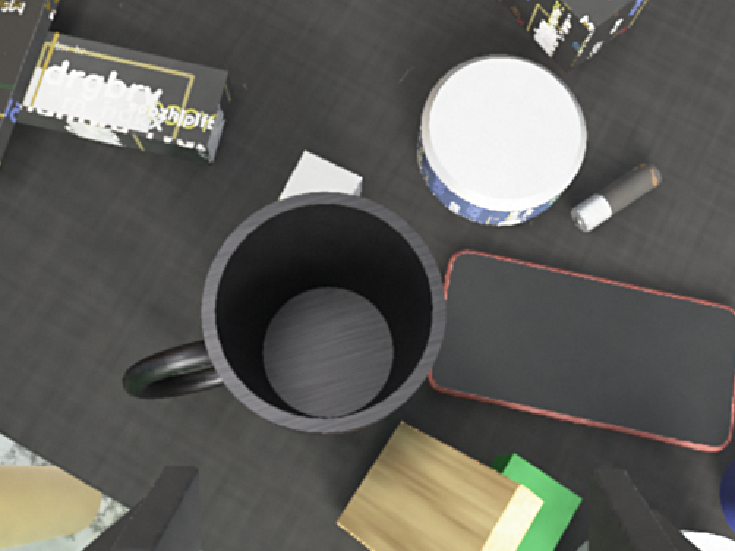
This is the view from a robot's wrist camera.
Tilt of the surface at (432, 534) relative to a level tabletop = 52 degrees
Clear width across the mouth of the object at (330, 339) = 8.1 centimetres
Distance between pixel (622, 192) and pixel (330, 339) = 17.1 centimetres
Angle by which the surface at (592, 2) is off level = 0 degrees
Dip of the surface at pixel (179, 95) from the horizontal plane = 0 degrees
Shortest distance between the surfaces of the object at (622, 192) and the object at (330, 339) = 10.8 centimetres
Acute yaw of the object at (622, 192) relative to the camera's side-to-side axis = 33 degrees
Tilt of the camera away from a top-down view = 13 degrees
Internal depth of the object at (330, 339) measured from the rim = 11.9 centimetres
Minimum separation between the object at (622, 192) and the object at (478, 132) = 0.9 centimetres
